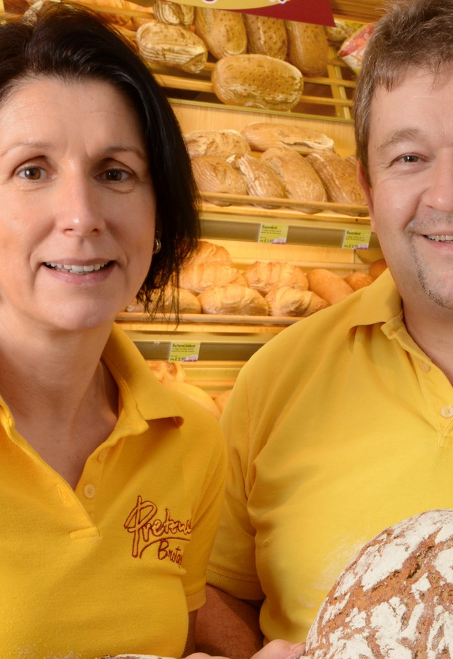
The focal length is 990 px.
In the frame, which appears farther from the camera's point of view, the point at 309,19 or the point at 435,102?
the point at 309,19

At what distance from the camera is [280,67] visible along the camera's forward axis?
336 cm

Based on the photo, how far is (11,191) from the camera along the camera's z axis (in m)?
1.21

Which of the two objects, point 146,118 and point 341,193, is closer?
point 146,118

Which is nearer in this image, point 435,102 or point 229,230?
point 435,102

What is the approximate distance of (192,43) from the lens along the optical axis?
3.23 m

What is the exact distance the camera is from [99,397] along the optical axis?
1402 millimetres

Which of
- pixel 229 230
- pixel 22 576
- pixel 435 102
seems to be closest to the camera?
pixel 22 576

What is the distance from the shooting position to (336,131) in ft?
11.7

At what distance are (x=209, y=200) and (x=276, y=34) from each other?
0.75 metres

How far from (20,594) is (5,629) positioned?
4cm

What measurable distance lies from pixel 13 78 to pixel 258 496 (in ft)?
2.30

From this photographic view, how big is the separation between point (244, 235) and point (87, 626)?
6.86ft

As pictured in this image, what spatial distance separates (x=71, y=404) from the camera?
4.34 feet

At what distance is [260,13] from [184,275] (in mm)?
915

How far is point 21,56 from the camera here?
1260 millimetres

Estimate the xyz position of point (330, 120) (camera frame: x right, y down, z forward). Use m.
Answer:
(0.36, -0.72, 3.52)

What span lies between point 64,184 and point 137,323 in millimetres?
1740

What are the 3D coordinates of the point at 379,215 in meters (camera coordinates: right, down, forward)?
(0.23, -0.17, 1.50)

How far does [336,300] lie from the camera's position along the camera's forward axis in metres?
3.27

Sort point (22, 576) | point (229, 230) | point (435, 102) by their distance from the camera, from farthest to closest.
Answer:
point (229, 230), point (435, 102), point (22, 576)

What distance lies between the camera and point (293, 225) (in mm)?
3198

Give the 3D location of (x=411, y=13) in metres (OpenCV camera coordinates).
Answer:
(0.27, -0.46, 1.48)
